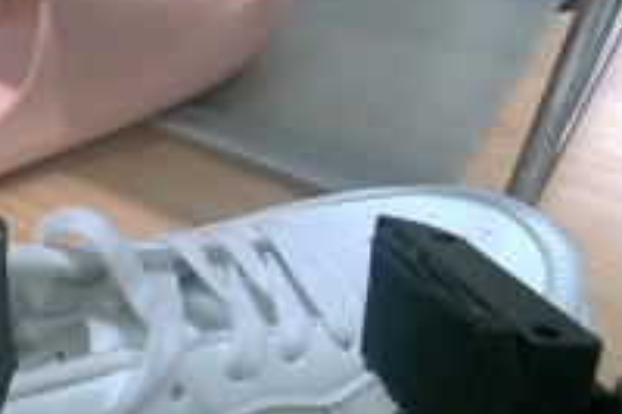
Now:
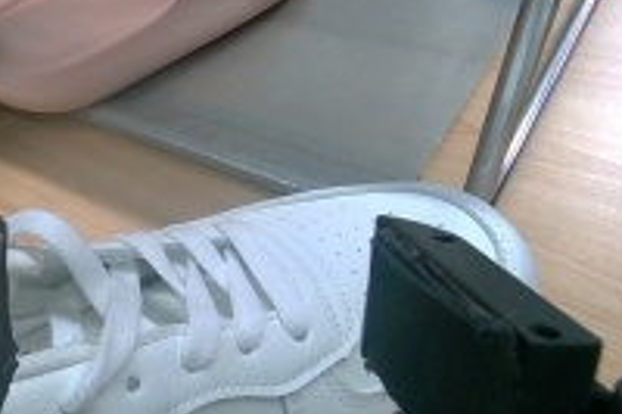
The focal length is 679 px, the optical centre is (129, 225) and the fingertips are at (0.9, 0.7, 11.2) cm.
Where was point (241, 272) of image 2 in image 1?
[282, 275]
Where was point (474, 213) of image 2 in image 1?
[521, 219]
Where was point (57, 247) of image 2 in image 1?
[97, 247]
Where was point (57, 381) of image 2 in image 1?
[101, 388]
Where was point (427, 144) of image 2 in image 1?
[462, 145]
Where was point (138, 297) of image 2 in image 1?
[179, 300]
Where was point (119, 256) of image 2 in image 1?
[159, 257]
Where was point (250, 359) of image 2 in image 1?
[294, 368]
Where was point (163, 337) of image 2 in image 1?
[207, 344]
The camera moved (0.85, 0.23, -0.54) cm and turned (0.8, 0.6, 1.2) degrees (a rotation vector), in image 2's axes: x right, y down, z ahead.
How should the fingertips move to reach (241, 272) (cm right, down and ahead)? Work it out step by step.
Same point in image 1: (282, 275)
Lens distortion: small
With the camera's turn undone = (282, 275) rotated by (-0.8, -0.6, -1.2) degrees = (276, 281)
Parallax in x = 276 - 241 = 35 px
Pixels from centre = 276 - 129 = 147 px
Depth = (focal length × move right - pixels from centre × move ahead) / parallax = (679 × 0.85 - 147 × (-0.54)) / 35 = (577.15 - (-79.38)) / 35 = 656.53 / 35 = 18.8 cm
Right of the camera = (x - centre x) × depth / focal length = (241 - 129) × 18.8 / 679 = 3.1 cm
Down from the camera = (y - centre y) × depth / focal length = (272 - 225) × 18.8 / 679 = 1.3 cm
From the fingertips = (right, down, depth) - fingertips = (3.1, 1.3, 18.8) - (0.9, 0.7, 11.2) = (2.2, 0.6, 7.6) cm
Between the fingers? no
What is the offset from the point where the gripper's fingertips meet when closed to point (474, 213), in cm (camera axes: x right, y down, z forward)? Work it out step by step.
Same point in image 1: (521, 219)
Lens distortion: small
With the camera's turn undone = (521, 219) rotated by (-0.8, -0.6, -1.2) degrees = (511, 220)
Parallax in x = 511 - 474 = 37 px
Pixels from centre = 511 - 129 = 382 px
Depth = (focal length × move right - pixels from centre × move ahead) / parallax = (679 × 0.85 - 382 × (-0.54)) / 37 = (577.15 - (-206.28)) / 37 = 783.43 / 37 = 21.2 cm
Right of the camera = (x - centre x) × depth / focal length = (474 - 129) × 21.2 / 679 = 10.8 cm
Down from the camera = (y - centre y) × depth / focal length = (213 - 225) × 21.2 / 679 = -0.4 cm
From the fingertips = (right, down, depth) - fingertips = (10.8, -0.4, 21.2) - (0.9, 0.7, 11.2) = (9.9, -1.1, 10.0) cm
Between the fingers? no
